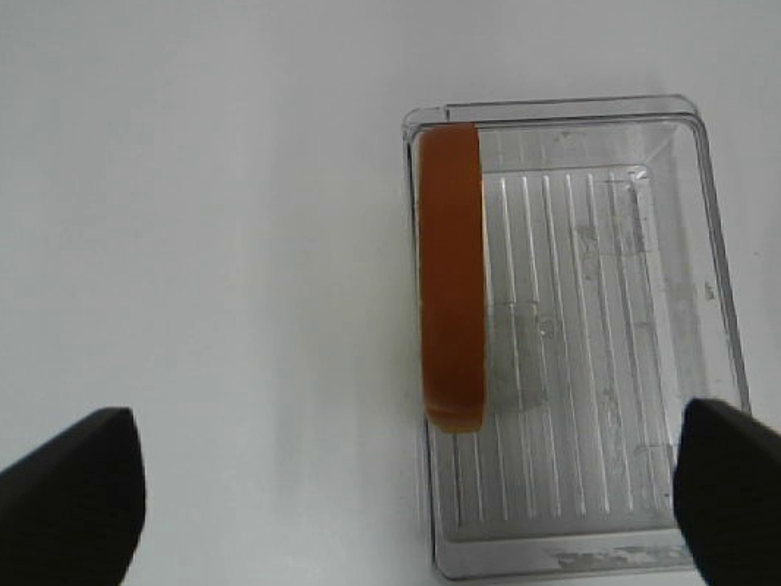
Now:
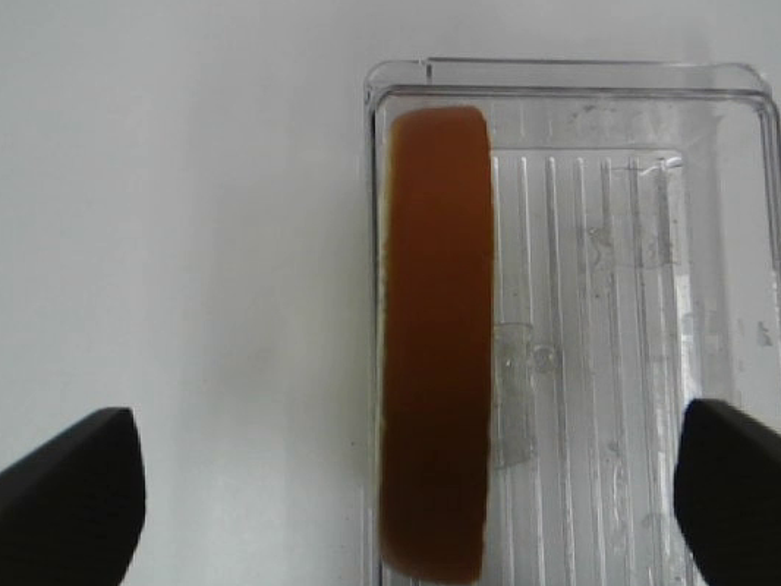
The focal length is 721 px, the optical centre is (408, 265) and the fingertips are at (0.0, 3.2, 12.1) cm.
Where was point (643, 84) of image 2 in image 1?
[605, 112]
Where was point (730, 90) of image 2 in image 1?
[667, 113]
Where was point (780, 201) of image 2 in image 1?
[711, 192]
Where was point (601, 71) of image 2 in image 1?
[575, 107]
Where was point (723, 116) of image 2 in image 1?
[674, 136]
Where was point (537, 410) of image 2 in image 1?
[545, 366]
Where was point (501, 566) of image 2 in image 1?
[525, 486]
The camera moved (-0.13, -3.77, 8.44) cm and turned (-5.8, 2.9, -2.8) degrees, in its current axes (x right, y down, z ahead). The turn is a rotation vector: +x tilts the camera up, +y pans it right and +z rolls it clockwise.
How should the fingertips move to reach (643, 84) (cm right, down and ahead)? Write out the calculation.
Match in image 1: (605, 112)
Lens distortion: small
Corrected for the turn = (605, 112) rotated by (5.8, -2.9, 2.8) degrees = (580, 45)
Parallax in x = 580 - 643 = -63 px
Pixels from centre = 580 - 408 = 172 px
Depth = (focal length * move right - pixels from centre * move ahead) / parallax = (721 * (-0.13) - 172 * 8.44) / (-63) = (-93.73 - 1451.68) / (-63) = -1545.41 / (-63) = 24.5 cm
Right of the camera = (x - centre x) * depth / focal length = (643 - 408) * 24.5 / 721 = 8.0 cm
Down from the camera = (y - centre y) * depth / focal length = (84 - 265) * 24.5 / 721 = -6.2 cm
Offset = (right, down, depth) - fingertips = (8.0, -6.2, 24.5) - (0.0, 3.2, 12.1) = (8.0, -9.4, 12.4) cm
Between the fingers? no
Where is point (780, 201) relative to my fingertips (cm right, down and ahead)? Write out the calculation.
Match in image 1: (711, 192)
Lens distortion: small
Corrected for the turn = (711, 192) rotated by (5.8, -2.9, 2.8) degrees = (678, 134)
Parallax in x = 678 - 780 = -102 px
Pixels from centre = 678 - 408 = 270 px
Depth = (focal length * move right - pixels from centre * move ahead) / parallax = (721 * (-0.13) - 270 * 8.44) / (-102) = (-93.73 - 2278.8) / (-102) = -2372.53 / (-102) = 23.3 cm
Right of the camera: about 11.9 cm
Down from the camera: about -2.0 cm
Offset = (right, down, depth) - fingertips = (11.9, -2.0, 23.3) - (0.0, 3.2, 12.1) = (11.9, -5.2, 11.2) cm
Between the fingers? no
